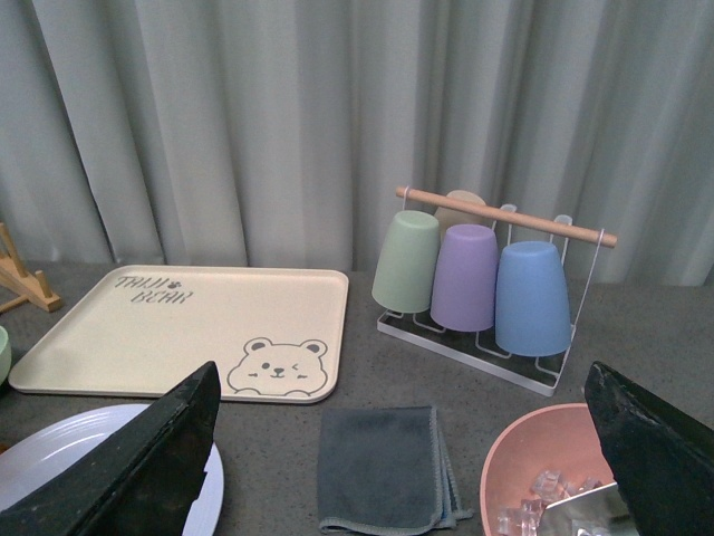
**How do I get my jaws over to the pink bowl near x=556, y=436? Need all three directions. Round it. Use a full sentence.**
Head 16 centimetres to the right, 23 centimetres down and 17 centimetres forward.

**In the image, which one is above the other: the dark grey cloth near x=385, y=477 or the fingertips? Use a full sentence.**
In the image, the fingertips are above the dark grey cloth near x=385, y=477.

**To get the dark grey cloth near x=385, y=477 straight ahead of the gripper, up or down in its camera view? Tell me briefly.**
Move down in the image.

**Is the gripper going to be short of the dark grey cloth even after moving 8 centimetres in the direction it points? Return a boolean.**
true

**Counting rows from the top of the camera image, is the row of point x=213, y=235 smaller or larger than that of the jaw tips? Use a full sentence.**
The row number is smaller for point x=213, y=235.

